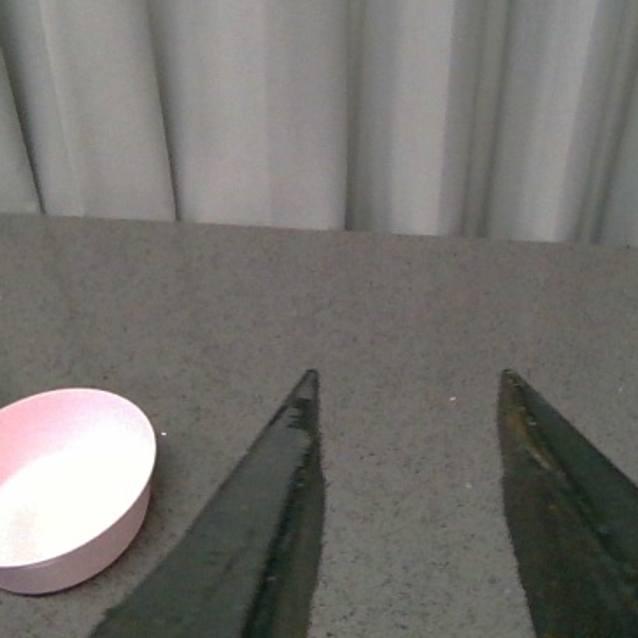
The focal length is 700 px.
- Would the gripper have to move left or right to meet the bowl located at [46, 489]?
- Left for the bowl located at [46, 489].
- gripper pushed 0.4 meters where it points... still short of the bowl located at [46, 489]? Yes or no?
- no
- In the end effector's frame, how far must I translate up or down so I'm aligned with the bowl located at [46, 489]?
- Move the gripper 0.284 meters down.
